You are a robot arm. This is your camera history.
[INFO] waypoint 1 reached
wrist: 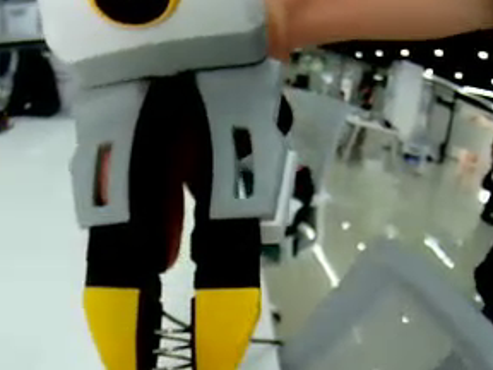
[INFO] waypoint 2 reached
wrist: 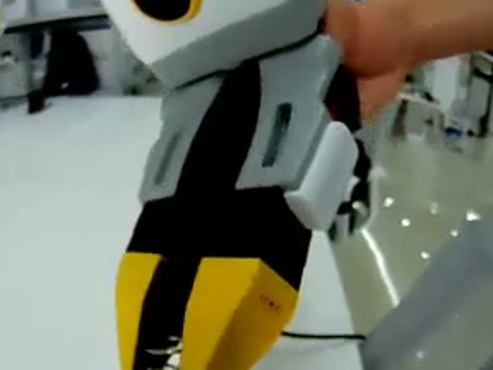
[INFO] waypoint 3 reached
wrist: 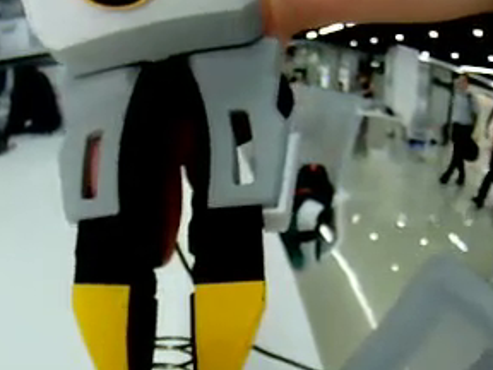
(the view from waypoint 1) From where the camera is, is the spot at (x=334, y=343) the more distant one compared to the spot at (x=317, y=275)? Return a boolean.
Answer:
false
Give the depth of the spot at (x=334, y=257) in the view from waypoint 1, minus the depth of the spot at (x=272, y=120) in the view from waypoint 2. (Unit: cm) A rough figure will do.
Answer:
248 cm
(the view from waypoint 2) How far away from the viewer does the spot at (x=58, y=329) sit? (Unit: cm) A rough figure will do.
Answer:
27 cm
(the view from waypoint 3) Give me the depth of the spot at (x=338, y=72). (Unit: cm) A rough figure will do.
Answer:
581 cm
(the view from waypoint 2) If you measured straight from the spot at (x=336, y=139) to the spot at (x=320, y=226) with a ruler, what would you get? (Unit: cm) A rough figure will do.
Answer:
3 cm
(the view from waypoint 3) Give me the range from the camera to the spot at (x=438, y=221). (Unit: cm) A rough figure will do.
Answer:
344 cm
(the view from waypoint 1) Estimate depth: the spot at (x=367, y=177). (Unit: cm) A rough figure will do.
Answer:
497 cm
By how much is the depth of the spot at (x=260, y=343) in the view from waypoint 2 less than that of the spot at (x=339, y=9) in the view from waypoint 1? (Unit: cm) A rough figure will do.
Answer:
11 cm
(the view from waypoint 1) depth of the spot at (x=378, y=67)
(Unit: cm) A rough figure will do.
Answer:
577 cm
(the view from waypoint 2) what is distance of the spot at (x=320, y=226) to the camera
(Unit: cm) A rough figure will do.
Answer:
11 cm
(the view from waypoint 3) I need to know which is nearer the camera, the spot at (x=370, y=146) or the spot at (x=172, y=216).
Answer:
the spot at (x=172, y=216)
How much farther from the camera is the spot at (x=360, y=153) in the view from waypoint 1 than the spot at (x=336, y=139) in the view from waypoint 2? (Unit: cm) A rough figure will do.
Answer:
547 cm
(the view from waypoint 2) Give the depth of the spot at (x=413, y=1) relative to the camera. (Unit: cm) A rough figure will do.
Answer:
18 cm
